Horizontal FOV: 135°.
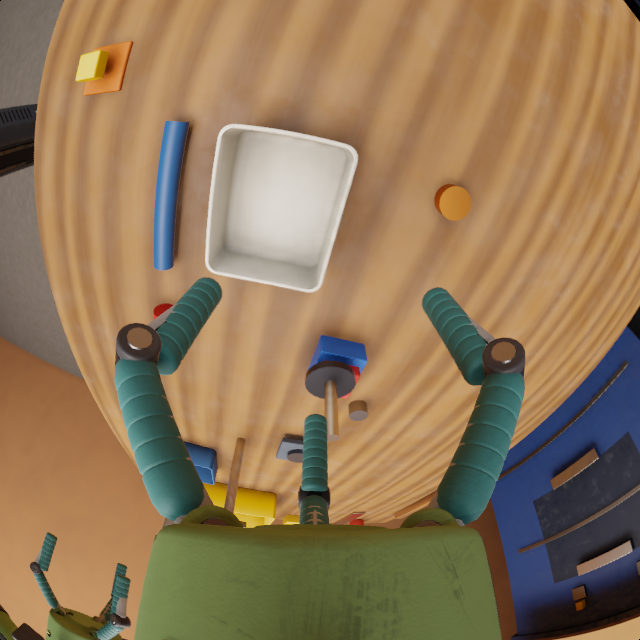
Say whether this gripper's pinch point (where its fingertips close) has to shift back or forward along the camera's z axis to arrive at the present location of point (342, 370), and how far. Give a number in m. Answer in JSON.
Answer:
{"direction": "forward", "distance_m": 0.119}

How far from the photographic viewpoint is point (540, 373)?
34.0 cm

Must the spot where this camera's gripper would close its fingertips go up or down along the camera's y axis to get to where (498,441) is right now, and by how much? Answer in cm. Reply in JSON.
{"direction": "down", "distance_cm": 1.7}

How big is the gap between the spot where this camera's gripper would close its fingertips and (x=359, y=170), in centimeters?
14.6

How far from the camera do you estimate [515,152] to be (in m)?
0.165

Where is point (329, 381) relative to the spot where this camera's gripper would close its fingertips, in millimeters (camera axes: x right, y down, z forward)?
(9, 46, 126)

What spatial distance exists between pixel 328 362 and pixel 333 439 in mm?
71

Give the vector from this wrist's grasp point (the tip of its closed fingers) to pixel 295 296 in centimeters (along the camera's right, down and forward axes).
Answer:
(-2.3, -3.5, 12.9)

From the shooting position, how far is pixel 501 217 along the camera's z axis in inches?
8.02

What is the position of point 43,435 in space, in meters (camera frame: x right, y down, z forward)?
(-2.165, 0.904, 1.191)

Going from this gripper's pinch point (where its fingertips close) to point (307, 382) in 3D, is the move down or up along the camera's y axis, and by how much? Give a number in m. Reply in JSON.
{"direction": "down", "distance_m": 0.048}

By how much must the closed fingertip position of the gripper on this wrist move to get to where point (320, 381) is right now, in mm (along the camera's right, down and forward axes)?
(0, 47, 129)

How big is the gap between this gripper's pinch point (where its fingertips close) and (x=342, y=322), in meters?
0.150

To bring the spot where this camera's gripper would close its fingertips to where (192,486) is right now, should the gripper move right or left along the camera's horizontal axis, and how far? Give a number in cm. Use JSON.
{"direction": "left", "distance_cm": 2.8}

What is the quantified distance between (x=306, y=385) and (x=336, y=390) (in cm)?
3.1

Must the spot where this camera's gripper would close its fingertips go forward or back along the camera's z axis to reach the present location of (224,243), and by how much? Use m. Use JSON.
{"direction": "forward", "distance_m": 0.089}

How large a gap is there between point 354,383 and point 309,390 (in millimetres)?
46

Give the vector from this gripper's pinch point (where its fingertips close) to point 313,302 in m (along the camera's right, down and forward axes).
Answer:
(-0.006, -0.030, 0.133)

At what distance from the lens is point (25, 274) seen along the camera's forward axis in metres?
1.105

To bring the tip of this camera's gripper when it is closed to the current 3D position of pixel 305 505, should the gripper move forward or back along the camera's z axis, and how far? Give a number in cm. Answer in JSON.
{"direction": "back", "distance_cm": 2.0}
